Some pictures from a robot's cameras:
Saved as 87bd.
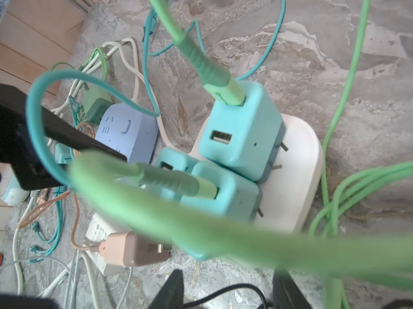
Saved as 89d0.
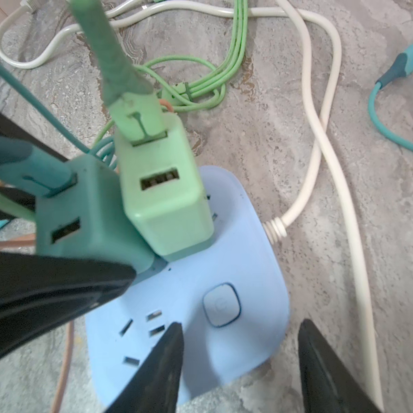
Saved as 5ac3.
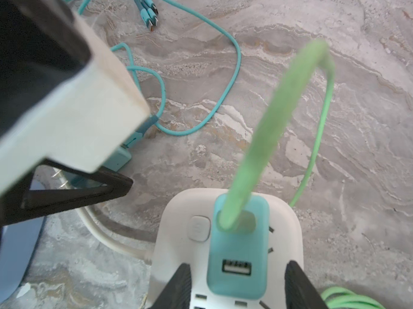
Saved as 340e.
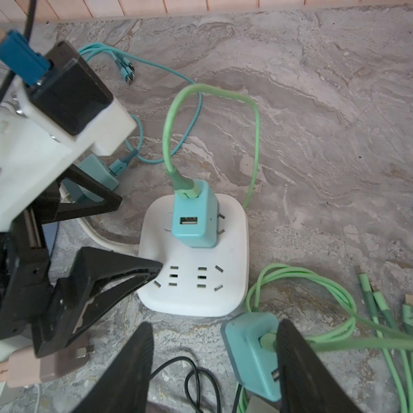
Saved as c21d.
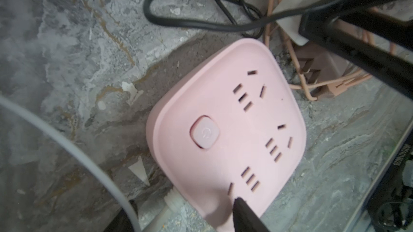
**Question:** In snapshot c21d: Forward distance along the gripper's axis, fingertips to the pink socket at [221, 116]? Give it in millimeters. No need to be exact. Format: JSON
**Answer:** {"estimate_mm": 21}

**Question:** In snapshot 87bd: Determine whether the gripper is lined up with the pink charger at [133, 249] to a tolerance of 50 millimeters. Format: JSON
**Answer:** {"estimate": false}

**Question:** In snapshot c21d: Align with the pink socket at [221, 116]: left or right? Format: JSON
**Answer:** {"estimate": "right"}

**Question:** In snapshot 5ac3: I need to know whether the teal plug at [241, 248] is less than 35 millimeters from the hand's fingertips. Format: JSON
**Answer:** {"estimate": true}

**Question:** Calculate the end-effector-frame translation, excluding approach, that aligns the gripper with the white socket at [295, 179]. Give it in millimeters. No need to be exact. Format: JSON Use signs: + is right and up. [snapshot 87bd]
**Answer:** {"right_mm": 44, "up_mm": 31}

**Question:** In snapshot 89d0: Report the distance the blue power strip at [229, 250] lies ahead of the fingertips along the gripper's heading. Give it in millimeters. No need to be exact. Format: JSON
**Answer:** {"estimate_mm": 26}

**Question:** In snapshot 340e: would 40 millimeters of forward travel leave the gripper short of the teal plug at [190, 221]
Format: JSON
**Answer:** {"estimate": true}

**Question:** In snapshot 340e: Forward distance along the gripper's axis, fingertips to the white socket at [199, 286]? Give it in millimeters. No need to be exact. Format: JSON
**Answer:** {"estimate_mm": 79}

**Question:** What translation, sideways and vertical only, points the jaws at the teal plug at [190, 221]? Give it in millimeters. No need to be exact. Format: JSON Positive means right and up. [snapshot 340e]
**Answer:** {"right_mm": -12, "up_mm": 3}

